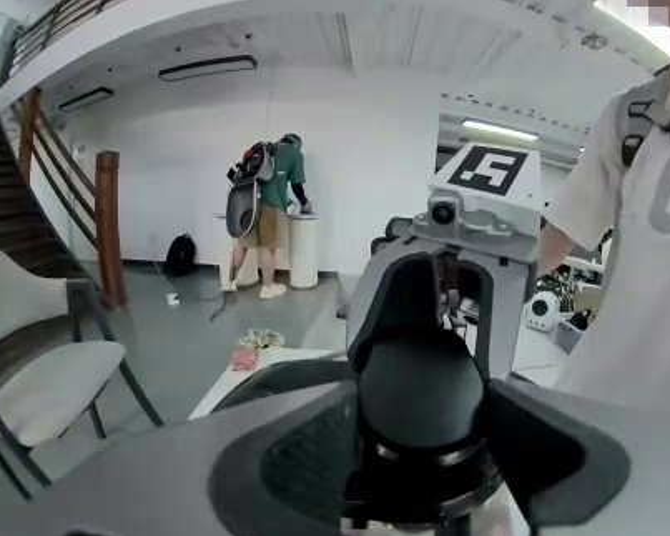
point (231, 163) range from camera: 2.9 m
farther object (point (516, 49) | point (306, 49)): point (306, 49)
point (265, 233) depth (from camera): 2.1 m
point (256, 243) z-depth: 2.2 m
point (537, 119) depth (from camera): 2.7 m
